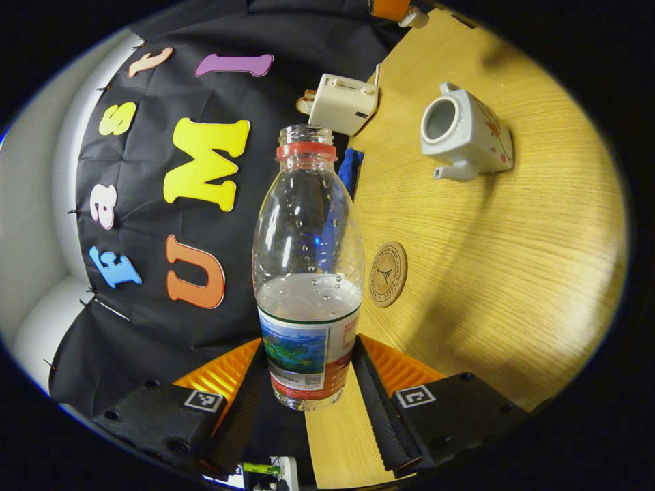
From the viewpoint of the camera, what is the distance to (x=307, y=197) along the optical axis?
0.092 meters

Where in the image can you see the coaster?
(387, 273)

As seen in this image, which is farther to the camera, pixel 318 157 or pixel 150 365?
pixel 150 365

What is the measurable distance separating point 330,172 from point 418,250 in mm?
169

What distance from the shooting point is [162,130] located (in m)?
0.492

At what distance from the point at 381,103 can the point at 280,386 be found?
0.540 m

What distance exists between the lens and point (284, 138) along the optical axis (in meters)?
0.094

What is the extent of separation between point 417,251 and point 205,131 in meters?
0.691

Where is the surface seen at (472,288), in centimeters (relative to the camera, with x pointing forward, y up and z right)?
(14.3, -3.8, 11.7)

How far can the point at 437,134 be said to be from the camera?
12.7 centimetres

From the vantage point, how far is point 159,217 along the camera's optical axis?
59.2 centimetres

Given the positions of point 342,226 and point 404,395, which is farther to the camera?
point 342,226

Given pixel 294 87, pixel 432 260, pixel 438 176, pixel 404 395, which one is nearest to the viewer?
pixel 404 395

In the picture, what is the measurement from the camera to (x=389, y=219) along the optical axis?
30.7 cm

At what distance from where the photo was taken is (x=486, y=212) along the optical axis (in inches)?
5.71

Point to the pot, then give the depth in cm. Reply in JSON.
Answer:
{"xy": [463, 140], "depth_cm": 9.9}

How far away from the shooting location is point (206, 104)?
486mm

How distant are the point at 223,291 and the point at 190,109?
74.0 centimetres

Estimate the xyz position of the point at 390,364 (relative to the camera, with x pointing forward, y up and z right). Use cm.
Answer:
(9.5, -7.0, 3.4)
